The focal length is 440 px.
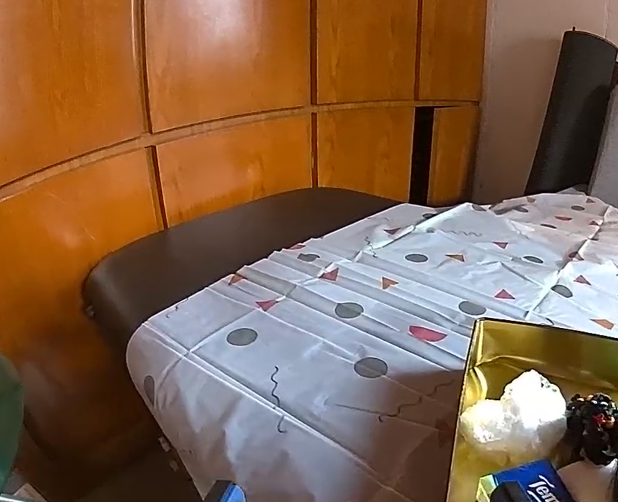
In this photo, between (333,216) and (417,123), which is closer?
(333,216)

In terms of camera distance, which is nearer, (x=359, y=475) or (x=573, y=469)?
(x=573, y=469)

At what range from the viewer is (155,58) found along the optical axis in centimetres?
71.0

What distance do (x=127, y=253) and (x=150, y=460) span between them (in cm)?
50.9

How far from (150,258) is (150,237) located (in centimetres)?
10.0

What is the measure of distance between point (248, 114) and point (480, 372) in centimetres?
71.0

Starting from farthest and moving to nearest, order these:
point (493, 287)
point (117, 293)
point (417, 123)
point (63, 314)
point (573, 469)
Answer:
point (417, 123) > point (63, 314) > point (117, 293) > point (493, 287) > point (573, 469)

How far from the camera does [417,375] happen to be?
362 mm

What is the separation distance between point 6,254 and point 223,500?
0.718 m

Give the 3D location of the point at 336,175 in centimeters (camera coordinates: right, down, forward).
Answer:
(6.6, -19.3, 110.1)

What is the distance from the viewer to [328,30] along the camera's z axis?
93.9cm

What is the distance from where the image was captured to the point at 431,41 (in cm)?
117.9

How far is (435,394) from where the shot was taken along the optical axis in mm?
338

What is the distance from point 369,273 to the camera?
0.544 metres

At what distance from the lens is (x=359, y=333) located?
42.8cm

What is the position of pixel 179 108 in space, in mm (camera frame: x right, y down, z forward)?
(-242, -276, 774)

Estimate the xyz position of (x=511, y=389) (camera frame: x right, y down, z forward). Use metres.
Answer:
(0.143, 0.094, 0.275)

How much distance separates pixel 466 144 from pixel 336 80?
24.71 inches

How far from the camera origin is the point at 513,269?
1.785 ft

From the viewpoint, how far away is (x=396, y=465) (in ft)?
0.891

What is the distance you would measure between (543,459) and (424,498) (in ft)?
0.277

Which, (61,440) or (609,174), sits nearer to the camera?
(61,440)

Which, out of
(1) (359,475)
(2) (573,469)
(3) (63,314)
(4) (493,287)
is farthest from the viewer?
(3) (63,314)
